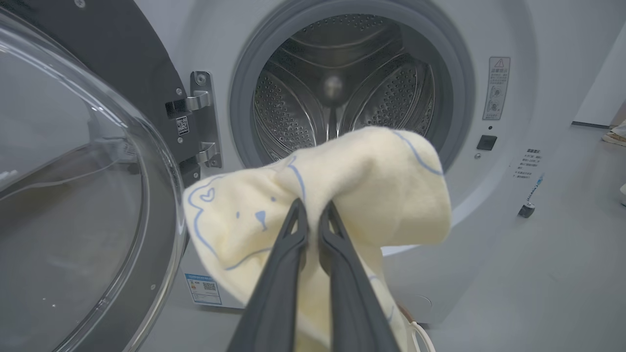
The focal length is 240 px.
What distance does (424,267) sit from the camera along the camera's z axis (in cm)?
45.3

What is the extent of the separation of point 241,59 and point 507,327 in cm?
82.9

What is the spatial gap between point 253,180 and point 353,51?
53.9 cm

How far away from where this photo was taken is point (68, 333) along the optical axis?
218mm

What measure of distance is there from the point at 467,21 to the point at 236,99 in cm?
28.5

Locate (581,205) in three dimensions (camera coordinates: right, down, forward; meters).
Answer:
(1.245, 0.166, 1.049)

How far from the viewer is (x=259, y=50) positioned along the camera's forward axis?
0.904 ft

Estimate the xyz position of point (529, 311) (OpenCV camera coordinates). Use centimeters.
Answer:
(58.1, 38.1, 61.3)

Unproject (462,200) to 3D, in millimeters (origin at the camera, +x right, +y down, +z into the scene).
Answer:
(244, 50, 388)

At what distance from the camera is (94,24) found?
0.171 metres

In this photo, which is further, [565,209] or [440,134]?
[565,209]

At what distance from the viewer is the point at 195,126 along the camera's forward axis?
1.017 feet

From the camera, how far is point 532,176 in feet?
1.134

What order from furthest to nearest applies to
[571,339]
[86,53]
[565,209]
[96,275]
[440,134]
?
[565,209], [571,339], [440,134], [96,275], [86,53]

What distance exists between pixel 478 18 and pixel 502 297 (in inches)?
29.01

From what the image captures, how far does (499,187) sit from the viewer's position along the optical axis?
0.355 meters

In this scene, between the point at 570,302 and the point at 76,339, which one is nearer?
the point at 76,339

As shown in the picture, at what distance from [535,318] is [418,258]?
18.79 inches

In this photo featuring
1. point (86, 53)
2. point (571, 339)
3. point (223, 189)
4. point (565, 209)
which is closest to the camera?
point (223, 189)

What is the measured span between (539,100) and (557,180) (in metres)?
1.379

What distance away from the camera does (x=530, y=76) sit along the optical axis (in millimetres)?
282

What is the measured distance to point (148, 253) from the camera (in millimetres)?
244

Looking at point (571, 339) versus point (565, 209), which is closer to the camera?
point (571, 339)
